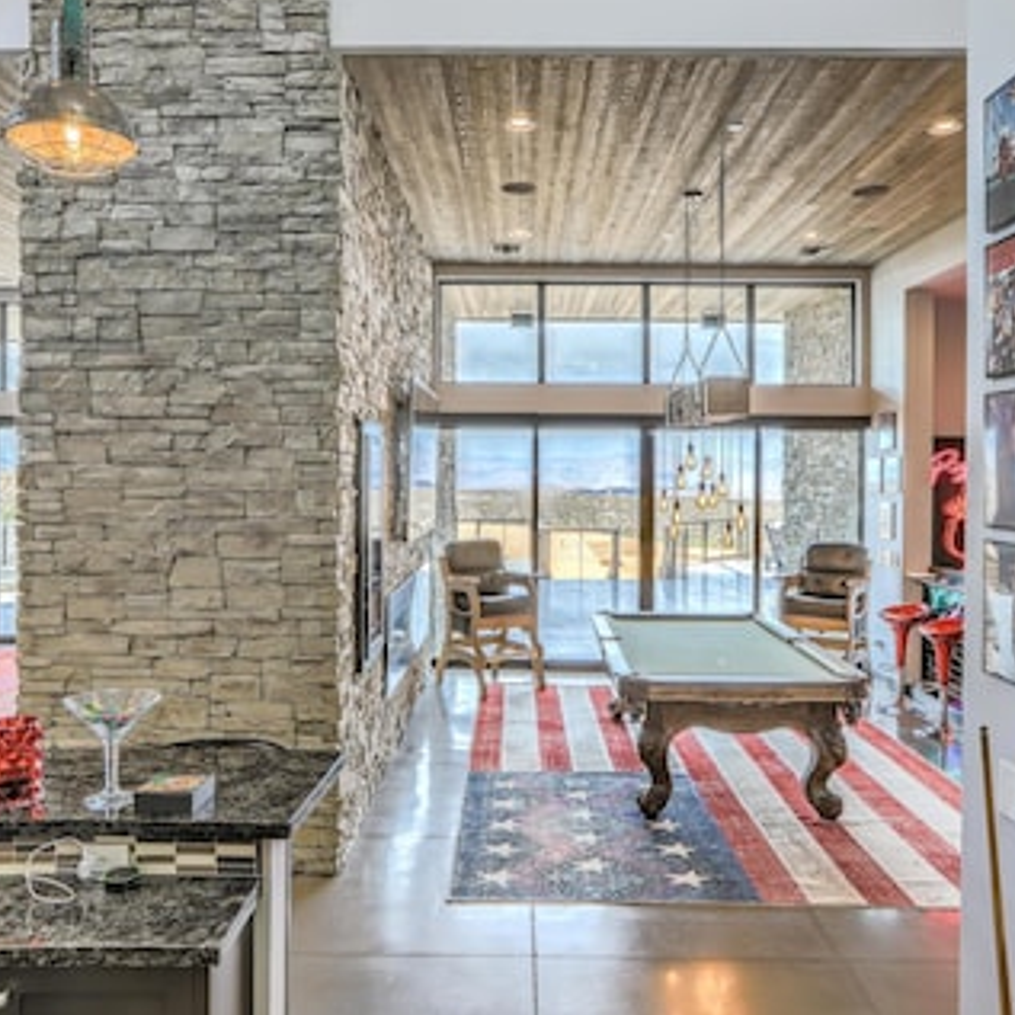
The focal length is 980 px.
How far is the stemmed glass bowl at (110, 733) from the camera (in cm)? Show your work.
Opposite edges: (111, 688), (111, 816)
Real span ~ 31.7 cm
Apparent span = 816 - 688 = 128 px
Depth = focal length * real span / apparent span = 980 * 31.7 / 128 = 242.7 cm
